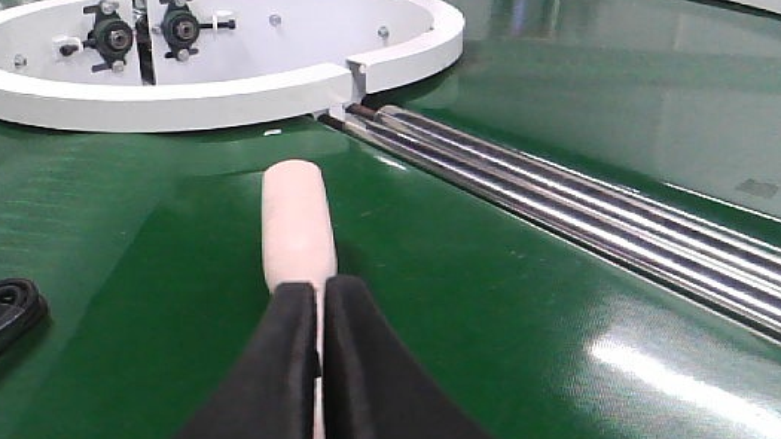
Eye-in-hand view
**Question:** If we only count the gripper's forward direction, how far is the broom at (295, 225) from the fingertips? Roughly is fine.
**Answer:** 26 cm.

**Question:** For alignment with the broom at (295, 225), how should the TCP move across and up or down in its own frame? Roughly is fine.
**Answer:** Left: 1 cm, down: 11 cm.

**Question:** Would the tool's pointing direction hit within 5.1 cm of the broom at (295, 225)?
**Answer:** No.

